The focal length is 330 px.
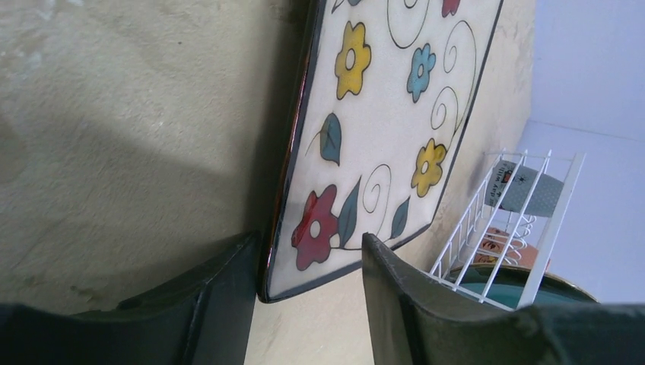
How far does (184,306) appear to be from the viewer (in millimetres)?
70

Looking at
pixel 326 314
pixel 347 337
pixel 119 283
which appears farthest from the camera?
pixel 347 337

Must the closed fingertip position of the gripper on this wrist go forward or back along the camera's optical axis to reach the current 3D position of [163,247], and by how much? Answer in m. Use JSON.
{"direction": "back", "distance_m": 0.031}

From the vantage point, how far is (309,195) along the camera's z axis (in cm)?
15.2

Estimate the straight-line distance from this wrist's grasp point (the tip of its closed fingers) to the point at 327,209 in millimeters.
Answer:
24

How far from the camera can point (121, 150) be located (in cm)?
9.6

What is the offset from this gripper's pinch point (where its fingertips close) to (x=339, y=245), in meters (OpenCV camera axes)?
(0.015, 0.011, 0.042)

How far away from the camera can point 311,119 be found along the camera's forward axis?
0.138 metres

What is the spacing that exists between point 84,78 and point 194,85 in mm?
31

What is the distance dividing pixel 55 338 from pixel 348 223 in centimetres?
15.9

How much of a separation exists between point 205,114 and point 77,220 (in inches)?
1.96

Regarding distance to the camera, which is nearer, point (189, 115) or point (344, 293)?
point (189, 115)

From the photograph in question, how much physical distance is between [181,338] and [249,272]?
57 mm

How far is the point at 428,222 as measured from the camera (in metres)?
0.306

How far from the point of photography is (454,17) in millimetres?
224

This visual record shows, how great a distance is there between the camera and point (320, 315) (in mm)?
231

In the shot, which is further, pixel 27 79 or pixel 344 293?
pixel 344 293

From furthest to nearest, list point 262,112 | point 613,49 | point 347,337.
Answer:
point 613,49, point 347,337, point 262,112

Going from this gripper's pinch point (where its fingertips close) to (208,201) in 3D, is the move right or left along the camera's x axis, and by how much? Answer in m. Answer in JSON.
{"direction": "left", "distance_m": 0.038}

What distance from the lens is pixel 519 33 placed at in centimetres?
42.9

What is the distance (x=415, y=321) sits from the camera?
0.059 metres

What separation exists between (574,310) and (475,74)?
0.297m

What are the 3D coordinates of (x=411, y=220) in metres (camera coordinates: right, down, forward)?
(0.071, 0.030, 0.271)

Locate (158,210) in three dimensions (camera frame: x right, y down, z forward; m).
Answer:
(-0.057, 0.009, 0.111)

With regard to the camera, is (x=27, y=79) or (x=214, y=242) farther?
(x=214, y=242)

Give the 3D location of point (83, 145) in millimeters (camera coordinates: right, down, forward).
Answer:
(-66, -10, 88)
